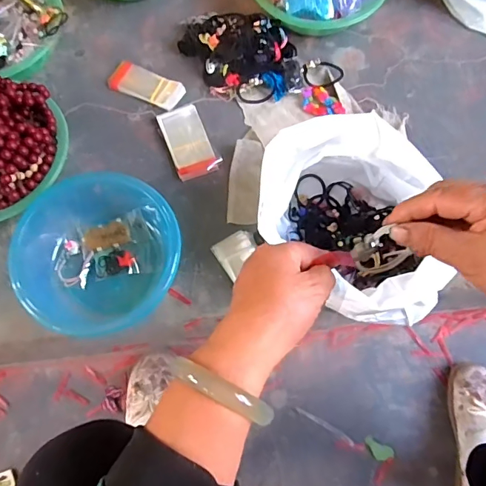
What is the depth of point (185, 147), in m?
0.716
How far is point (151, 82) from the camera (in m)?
0.754
